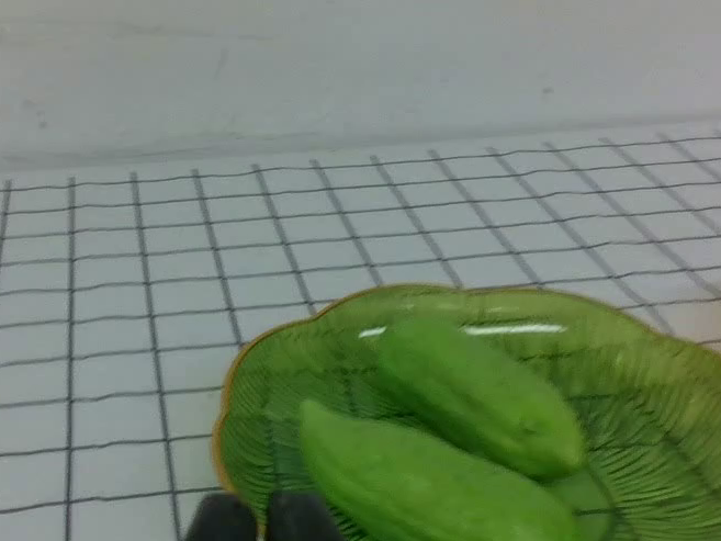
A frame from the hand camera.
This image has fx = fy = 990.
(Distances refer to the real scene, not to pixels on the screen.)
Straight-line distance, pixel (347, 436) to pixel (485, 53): 459 mm.
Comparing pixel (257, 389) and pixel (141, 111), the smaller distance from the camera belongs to pixel (257, 389).
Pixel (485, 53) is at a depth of 795 mm.
